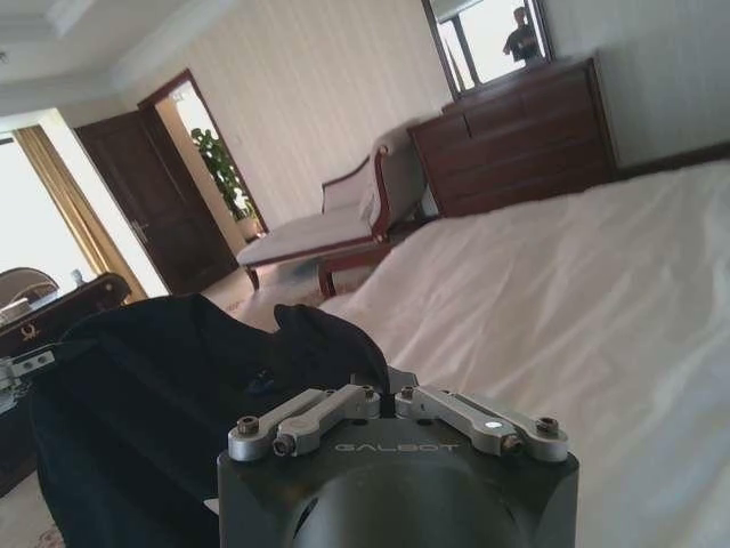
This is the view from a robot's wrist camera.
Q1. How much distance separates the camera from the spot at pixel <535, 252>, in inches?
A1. around 42.8 in

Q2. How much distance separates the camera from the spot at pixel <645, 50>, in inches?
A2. around 102.1 in

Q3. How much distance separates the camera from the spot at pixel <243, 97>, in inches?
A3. around 158.7 in

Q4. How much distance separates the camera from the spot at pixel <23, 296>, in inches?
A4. around 149.3 in

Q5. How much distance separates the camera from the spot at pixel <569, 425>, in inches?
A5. around 23.0 in

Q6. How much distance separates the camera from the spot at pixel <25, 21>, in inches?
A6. around 124.6 in

